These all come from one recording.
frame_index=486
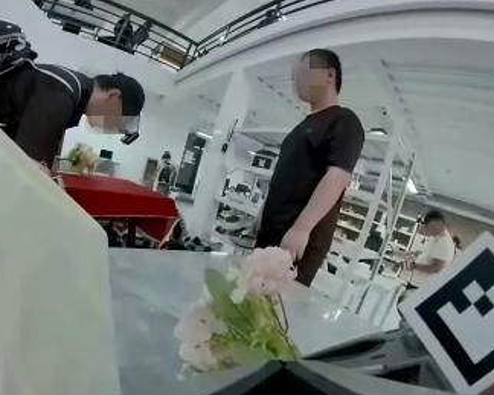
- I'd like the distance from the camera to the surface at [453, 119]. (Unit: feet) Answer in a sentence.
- The surface at [453, 119] has a depth from the camera of 7.5ft.
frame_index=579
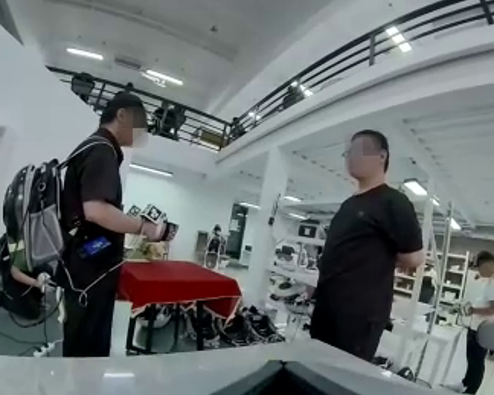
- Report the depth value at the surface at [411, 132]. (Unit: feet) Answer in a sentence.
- The camera's distance to the surface at [411, 132] comes out to 7.5ft.
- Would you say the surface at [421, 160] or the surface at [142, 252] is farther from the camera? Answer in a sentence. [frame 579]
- Of the surface at [421, 160] and the surface at [142, 252], the one with the larger depth is the surface at [421, 160].
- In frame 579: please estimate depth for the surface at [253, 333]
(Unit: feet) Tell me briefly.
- The surface at [253, 333] appears at a camera distance of 6.8ft.
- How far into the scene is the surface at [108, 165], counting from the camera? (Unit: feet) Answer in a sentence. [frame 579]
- The distance between the lens and the surface at [108, 165] is 2.9ft.
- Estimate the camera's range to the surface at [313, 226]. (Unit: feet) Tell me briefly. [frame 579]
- The surface at [313, 226] sits 8.7ft from the camera.
